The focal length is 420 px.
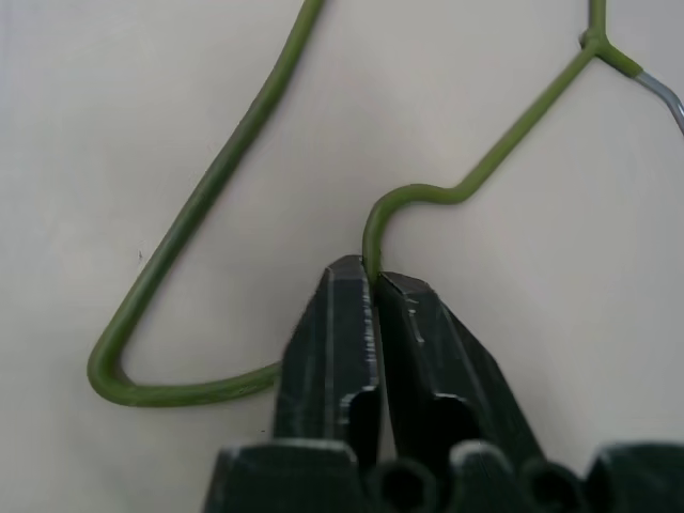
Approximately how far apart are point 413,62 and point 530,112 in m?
0.04

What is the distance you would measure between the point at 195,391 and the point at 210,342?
0.01 m

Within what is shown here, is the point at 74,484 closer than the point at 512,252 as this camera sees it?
Yes

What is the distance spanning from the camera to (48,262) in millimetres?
91

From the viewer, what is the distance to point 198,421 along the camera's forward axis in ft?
0.31

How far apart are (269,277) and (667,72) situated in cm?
17.5

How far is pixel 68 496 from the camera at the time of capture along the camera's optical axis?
0.282 feet

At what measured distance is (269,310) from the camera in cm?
10.3

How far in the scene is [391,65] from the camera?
123 mm

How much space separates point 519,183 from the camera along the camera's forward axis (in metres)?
0.13

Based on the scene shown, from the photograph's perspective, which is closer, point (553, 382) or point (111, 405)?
point (111, 405)

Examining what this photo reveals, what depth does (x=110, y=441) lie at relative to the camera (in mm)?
89

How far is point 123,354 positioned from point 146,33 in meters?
0.08

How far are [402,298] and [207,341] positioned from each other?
0.158ft

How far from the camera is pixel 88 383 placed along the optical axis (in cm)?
9.0

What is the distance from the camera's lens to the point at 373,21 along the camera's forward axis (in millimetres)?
122

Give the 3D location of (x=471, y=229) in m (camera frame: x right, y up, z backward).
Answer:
(0.039, 0.008, -0.123)

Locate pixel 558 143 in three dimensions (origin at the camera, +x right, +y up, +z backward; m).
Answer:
(0.073, 0.037, -0.140)

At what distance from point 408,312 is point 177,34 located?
0.09m

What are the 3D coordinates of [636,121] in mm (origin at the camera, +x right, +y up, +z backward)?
(110, 50, -155)
